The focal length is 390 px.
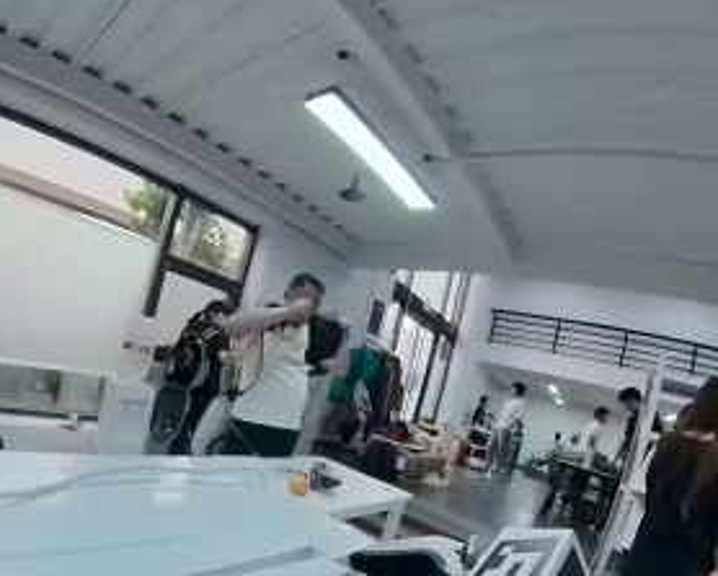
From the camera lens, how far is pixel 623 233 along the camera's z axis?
3.127 meters

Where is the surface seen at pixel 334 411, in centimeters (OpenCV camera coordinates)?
(-28.5, 155.5, 475.4)

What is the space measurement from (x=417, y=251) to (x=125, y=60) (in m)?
3.201

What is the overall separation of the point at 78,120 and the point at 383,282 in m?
3.677

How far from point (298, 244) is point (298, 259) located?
0.170m

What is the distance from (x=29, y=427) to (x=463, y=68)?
3.339 m

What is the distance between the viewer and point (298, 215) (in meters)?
4.177

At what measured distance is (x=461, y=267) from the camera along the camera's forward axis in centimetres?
412.6

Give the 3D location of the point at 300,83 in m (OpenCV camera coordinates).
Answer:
(-0.329, -1.315, 2.469)

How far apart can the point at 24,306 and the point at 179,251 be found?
1461 mm

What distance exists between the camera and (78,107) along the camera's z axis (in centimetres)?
248.1

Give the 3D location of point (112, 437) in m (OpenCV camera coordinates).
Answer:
(-1.765, 1.013, 2.287)

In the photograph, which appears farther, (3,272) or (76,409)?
(76,409)

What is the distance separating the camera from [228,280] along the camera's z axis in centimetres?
389.0

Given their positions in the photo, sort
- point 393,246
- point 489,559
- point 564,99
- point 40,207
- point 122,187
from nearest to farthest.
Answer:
point 489,559, point 564,99, point 40,207, point 122,187, point 393,246

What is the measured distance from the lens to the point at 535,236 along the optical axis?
367.3 centimetres

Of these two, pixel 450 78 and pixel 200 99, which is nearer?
pixel 450 78

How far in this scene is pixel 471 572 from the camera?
21.9 centimetres

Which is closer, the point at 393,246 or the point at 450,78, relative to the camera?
the point at 450,78

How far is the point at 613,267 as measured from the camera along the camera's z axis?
11.269 ft

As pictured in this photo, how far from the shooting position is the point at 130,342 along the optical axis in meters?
2.524

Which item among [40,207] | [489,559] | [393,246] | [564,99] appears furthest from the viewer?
[393,246]

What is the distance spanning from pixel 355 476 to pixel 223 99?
2.679 meters
